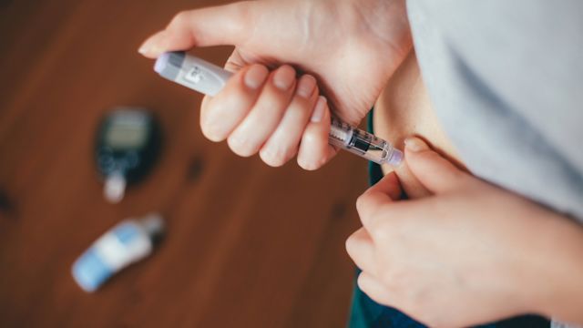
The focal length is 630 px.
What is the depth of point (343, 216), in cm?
59.0
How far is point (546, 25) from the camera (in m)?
0.26
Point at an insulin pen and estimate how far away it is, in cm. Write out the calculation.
Location: (219, 77)
Edges: (158, 59), (402, 159)
Size in the image = √((402 − 158)² + (159 − 59)²) = 264 px
Physical size ≈ 14.0 cm
Distance from the camera = focal length × physical size / size in the image = 630 × 14.0 / 264 = 33.4 cm
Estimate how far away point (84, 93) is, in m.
0.64
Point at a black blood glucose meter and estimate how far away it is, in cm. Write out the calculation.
Location: (126, 148)
Edges: (110, 201), (138, 107)
Size in the image = √((138 − 110)² + (201 − 107)²) = 98 px
Physical size ≈ 9.2 cm
Distance from the camera = focal length × physical size / size in the image = 630 × 9.2 / 98 = 59.1 cm
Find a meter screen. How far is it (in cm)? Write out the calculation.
Location: (126, 134)
Edges: (105, 138), (147, 129)
Size in the image = √((147 − 105)² + (138 − 129)²) = 43 px
Physical size ≈ 4.0 cm
Distance from the camera = focal length × physical size / size in the image = 630 × 4.0 / 43 = 58.6 cm
